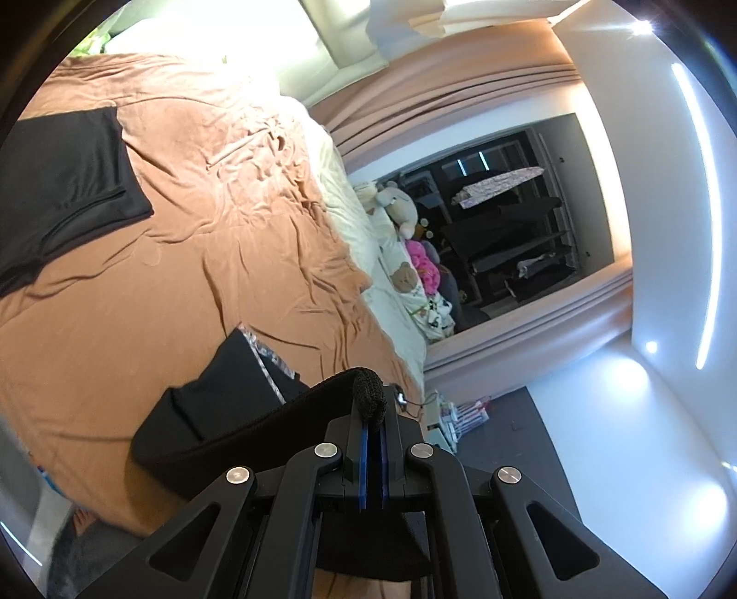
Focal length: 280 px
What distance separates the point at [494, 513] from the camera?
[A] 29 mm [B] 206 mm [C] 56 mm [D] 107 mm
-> C
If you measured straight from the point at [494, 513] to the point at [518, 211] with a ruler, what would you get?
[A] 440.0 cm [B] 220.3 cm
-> B
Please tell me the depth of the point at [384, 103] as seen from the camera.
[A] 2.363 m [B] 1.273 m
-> B
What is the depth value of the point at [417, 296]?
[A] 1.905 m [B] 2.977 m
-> A
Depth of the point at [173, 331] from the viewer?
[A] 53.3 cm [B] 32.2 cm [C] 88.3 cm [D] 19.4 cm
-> B
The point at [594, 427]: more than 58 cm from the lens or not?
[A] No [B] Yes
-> B
